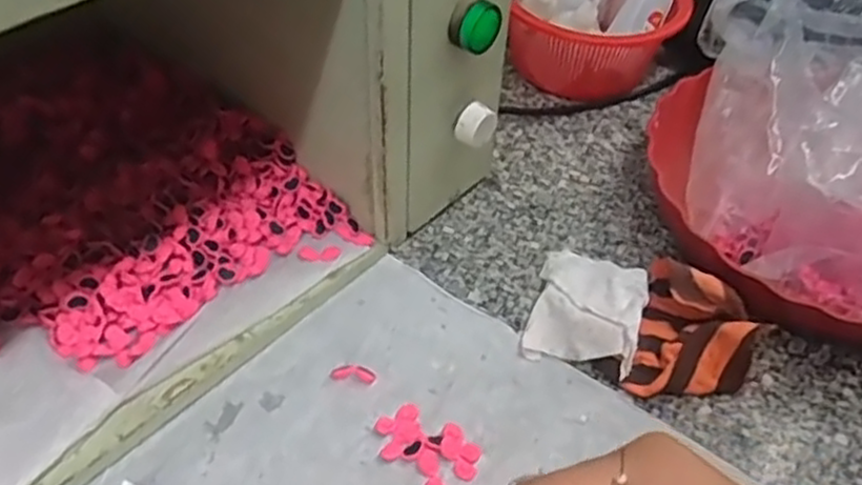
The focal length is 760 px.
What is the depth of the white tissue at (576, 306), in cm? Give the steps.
Opposite edges: (530, 311), (638, 339)
Real span ≈ 6.6 cm
Span in the image = sqrt((638 - 530)^2 + (339 - 311)^2) = 112 px
Distance = focal length * real span / span in the image = 760 * 6.6 / 112 = 44.8 cm
